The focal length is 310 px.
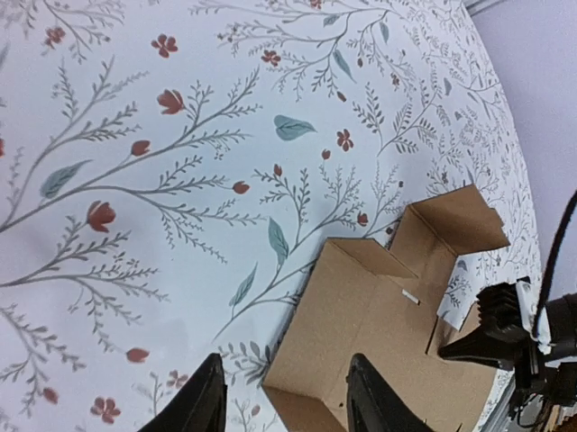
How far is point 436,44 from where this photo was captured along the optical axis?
33.6cm

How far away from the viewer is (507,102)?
1.558ft

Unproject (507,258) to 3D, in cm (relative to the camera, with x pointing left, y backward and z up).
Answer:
(-33.7, -38.3, -7.3)

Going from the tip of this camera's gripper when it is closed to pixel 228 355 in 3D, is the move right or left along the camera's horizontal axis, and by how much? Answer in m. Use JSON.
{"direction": "left", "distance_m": 0.034}

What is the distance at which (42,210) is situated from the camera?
0.12 m

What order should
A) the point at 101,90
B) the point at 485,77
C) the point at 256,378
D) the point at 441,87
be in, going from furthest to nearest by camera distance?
the point at 485,77
the point at 441,87
the point at 256,378
the point at 101,90

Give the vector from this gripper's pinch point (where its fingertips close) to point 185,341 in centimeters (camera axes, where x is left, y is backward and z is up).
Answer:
(5.5, -5.8, -1.8)

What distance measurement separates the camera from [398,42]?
11.20 inches

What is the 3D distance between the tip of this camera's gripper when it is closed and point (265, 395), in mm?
102

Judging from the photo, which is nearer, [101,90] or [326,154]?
[101,90]

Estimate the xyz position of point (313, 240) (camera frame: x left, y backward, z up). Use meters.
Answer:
(-0.018, -0.199, -0.019)

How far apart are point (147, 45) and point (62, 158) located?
8.4 centimetres

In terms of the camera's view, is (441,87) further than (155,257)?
Yes

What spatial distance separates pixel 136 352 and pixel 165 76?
0.15 meters

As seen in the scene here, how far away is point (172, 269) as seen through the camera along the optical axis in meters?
0.15

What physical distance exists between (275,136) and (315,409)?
18.0cm

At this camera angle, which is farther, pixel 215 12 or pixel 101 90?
pixel 215 12

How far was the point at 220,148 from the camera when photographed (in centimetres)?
17.3

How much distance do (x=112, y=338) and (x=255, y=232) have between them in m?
0.10

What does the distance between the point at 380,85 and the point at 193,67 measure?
17.0 centimetres

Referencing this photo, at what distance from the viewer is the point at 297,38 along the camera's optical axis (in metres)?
0.21

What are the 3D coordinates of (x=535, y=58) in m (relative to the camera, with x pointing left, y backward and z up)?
(-0.513, -0.432, 0.315)

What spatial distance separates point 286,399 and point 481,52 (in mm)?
617

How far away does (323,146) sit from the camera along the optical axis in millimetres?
212

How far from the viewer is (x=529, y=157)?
0.52 m

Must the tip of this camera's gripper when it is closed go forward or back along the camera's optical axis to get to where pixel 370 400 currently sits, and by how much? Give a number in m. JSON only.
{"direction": "back", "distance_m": 0.026}

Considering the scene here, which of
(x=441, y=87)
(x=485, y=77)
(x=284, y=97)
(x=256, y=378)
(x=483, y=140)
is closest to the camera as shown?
(x=256, y=378)
